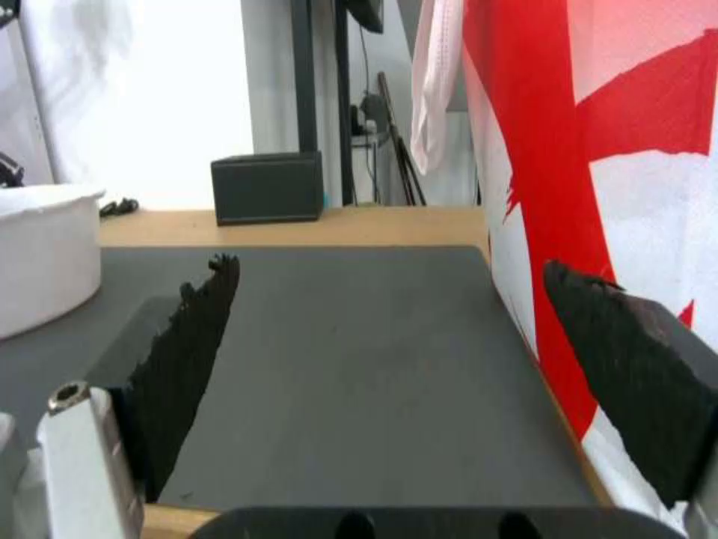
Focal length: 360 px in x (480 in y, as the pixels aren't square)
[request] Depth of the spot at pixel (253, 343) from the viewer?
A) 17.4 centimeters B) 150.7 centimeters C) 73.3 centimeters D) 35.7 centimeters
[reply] D
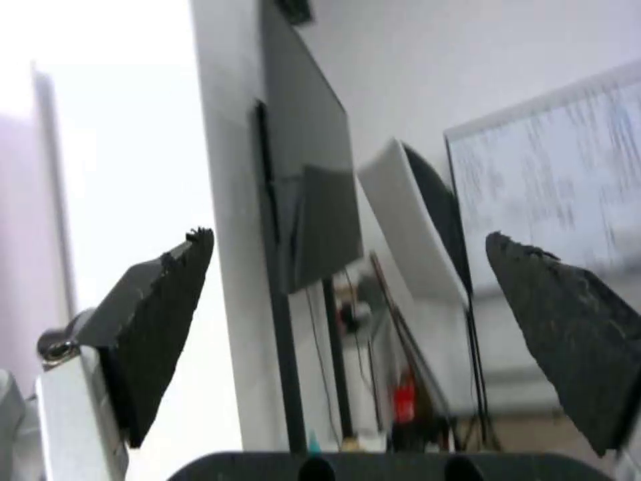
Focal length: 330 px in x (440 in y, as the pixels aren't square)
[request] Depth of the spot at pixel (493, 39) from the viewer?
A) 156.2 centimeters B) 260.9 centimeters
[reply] B
